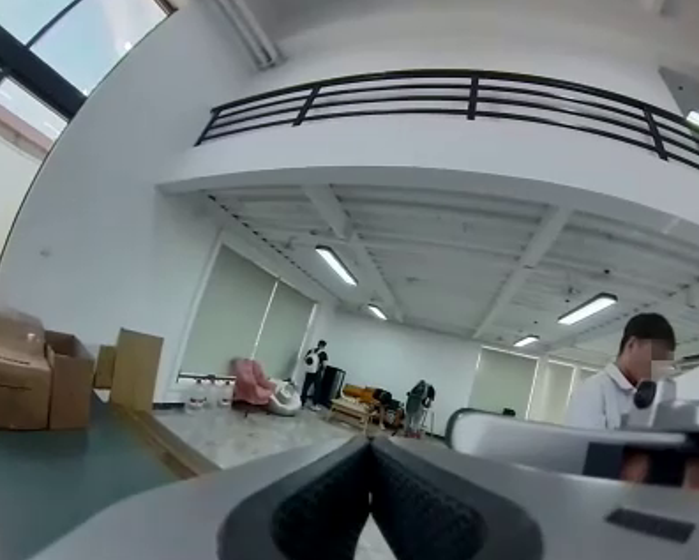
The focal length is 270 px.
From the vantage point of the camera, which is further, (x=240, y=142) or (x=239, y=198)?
(x=239, y=198)

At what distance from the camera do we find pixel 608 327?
3075 mm

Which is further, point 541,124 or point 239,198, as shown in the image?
point 239,198

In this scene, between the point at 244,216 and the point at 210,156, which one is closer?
the point at 210,156

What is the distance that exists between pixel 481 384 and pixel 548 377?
5.540 feet

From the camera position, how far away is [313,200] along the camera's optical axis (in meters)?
2.333

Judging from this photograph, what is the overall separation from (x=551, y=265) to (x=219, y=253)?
13.919ft

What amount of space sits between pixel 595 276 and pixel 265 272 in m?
4.819

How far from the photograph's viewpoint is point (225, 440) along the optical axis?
105.17 inches

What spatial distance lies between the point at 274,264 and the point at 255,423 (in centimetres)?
276.4

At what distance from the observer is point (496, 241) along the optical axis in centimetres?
232.9

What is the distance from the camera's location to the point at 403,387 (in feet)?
19.256

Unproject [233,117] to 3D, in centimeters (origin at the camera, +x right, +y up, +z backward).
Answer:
(-138.1, 197.0, -287.7)

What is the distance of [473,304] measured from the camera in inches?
161.84

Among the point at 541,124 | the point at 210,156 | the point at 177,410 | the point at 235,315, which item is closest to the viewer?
the point at 541,124

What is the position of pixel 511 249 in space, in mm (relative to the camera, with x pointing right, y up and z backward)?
(1569, 322, -2369)

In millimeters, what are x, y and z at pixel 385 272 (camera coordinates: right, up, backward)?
(557, 114, -4097)

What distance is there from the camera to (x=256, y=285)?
4601 mm

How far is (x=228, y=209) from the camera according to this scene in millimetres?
3532

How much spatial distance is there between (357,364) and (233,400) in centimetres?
324.8

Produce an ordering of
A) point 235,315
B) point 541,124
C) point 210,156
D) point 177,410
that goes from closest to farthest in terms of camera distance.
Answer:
point 541,124
point 210,156
point 177,410
point 235,315

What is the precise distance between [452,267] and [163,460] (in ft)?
11.543

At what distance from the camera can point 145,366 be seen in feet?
8.609
